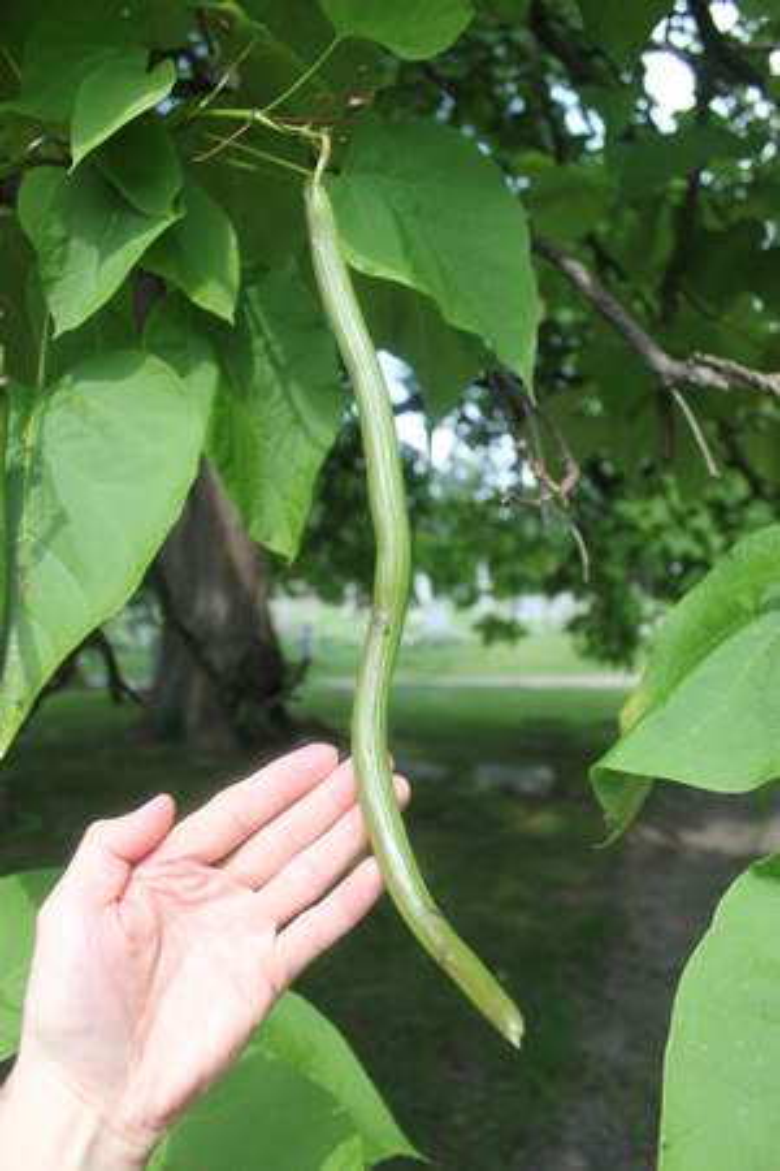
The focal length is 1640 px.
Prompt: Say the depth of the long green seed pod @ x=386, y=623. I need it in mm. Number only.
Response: 676

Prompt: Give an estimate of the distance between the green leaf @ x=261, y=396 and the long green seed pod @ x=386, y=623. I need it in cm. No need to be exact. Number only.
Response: 16

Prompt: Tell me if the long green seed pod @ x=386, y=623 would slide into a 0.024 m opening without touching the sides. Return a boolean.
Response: true

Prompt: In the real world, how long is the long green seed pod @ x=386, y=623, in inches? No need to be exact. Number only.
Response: 15

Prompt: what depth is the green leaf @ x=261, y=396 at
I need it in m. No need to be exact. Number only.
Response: 0.78

